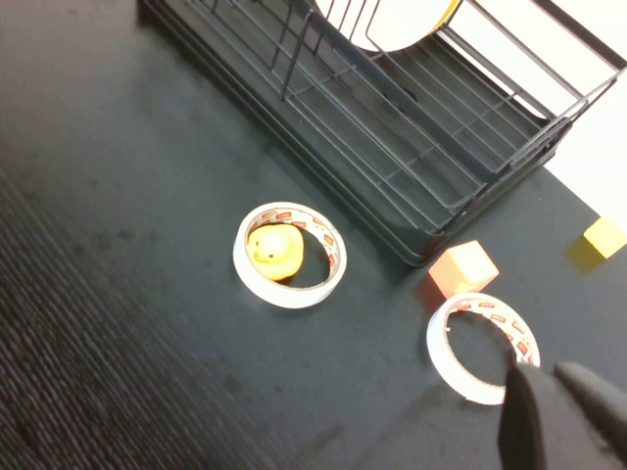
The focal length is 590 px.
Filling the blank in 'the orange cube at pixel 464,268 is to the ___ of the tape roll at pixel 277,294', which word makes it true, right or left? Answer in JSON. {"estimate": "right"}
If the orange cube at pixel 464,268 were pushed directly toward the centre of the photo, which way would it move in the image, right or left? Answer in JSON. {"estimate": "left"}
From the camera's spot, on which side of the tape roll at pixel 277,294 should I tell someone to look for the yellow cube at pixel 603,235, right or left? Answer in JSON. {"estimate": "right"}
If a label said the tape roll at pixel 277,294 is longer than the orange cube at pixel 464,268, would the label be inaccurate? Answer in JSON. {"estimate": "no"}
